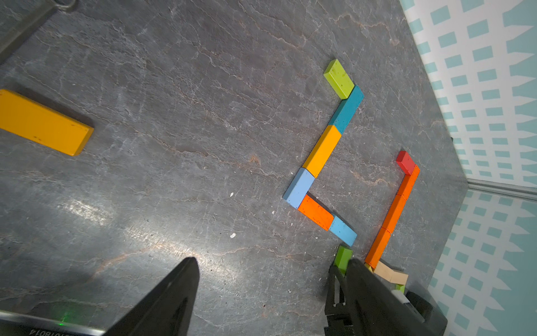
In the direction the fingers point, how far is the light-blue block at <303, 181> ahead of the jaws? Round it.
21 cm
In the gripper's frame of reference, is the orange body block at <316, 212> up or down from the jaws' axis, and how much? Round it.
down by 14 cm
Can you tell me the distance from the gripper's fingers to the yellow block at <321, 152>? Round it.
26 cm
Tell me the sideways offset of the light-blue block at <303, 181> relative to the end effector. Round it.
right by 5 cm
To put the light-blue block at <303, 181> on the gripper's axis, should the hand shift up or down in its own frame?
down
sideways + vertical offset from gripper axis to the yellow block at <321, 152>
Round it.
right by 9 cm and down by 4 cm
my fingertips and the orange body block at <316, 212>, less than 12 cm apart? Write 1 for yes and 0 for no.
0
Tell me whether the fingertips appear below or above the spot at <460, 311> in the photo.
above
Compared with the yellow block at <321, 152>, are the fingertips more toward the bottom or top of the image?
bottom
